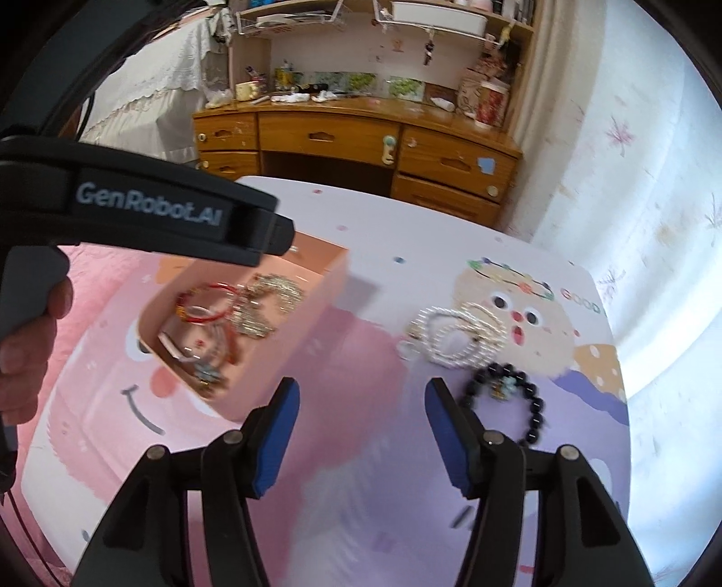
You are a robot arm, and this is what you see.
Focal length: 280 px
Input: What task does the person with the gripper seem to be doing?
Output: Sorting jewelry
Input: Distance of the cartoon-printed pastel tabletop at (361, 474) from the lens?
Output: roughly 0.173 m
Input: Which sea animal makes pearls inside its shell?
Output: An oyster
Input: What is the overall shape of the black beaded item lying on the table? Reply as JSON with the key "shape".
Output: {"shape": "ring"}
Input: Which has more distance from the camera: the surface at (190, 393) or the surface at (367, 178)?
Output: the surface at (367, 178)
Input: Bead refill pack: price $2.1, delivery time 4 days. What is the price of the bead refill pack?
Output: The bead refill pack costs $2.1.
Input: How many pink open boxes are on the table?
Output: There is one pink open box on the table.
